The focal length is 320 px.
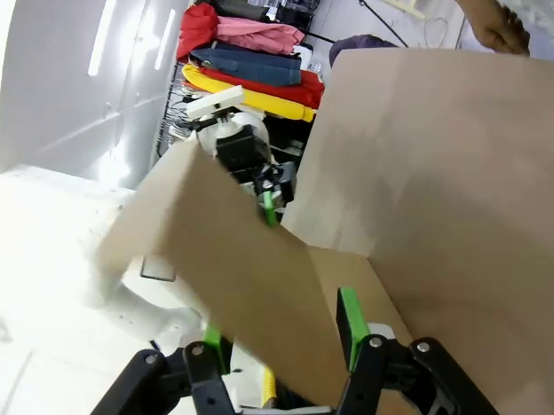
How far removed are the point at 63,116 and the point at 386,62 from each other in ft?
9.328

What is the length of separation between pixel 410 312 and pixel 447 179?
13.5cm

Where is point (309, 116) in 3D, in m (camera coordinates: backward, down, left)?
(-1.647, -0.480, -0.170)

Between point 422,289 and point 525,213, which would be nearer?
point 525,213

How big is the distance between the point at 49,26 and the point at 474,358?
271.3 centimetres

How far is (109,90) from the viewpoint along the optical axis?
315.0 cm

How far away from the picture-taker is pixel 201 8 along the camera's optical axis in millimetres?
1485

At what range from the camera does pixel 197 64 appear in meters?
1.624

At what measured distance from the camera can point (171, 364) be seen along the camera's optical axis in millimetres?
97

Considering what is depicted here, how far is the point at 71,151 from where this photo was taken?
8.702 feet

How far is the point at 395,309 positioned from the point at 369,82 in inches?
14.54

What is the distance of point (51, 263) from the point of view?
1.528 metres

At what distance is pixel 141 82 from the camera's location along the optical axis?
13.463 feet

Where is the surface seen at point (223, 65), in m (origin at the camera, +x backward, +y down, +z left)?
(-1.570, -0.752, 0.284)

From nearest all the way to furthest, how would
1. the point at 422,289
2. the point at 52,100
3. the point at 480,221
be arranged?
the point at 480,221, the point at 422,289, the point at 52,100

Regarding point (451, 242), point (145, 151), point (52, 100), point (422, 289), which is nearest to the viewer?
point (451, 242)

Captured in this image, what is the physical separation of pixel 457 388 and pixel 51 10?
268.0 centimetres

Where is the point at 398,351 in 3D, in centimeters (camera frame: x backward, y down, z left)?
(-9.7, 4.9, -4.2)

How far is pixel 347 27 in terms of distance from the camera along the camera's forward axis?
3.183 metres

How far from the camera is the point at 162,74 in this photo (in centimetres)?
490.7

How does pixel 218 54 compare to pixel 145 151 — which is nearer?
pixel 218 54

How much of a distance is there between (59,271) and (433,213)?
1.911 m

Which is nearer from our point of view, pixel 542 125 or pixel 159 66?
pixel 542 125
